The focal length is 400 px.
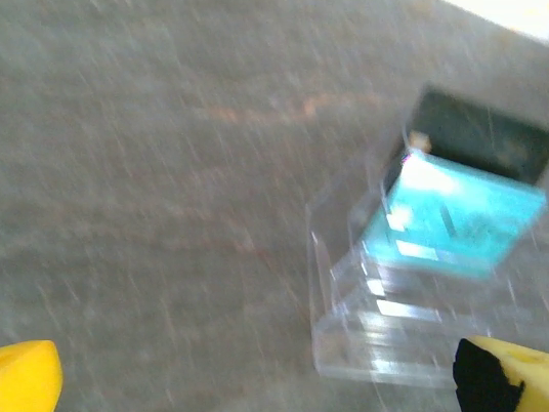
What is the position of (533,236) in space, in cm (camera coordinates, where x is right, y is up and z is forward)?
(15.1, -1.8, 24.4)

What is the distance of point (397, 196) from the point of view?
19.6 cm

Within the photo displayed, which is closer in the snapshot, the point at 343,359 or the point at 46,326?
the point at 46,326

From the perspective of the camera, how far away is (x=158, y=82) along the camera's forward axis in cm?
27.5

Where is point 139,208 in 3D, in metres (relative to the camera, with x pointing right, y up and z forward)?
(-0.076, -0.001, 0.224)

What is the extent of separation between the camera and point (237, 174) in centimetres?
26.4

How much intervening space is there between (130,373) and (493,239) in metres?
0.199

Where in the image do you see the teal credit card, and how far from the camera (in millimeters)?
(454,209), 207 millimeters

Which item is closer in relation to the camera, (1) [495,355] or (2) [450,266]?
(1) [495,355]

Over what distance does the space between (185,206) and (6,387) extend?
0.167m

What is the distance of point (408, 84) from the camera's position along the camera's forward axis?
1.327ft

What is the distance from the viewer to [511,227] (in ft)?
0.727

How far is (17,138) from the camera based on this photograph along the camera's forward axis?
0.214 m

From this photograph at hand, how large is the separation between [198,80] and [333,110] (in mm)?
114

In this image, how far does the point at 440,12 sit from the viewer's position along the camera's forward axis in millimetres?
520

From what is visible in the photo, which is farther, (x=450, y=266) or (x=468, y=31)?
(x=468, y=31)

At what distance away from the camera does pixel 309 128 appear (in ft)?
1.030

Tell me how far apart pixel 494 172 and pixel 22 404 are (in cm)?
22.6
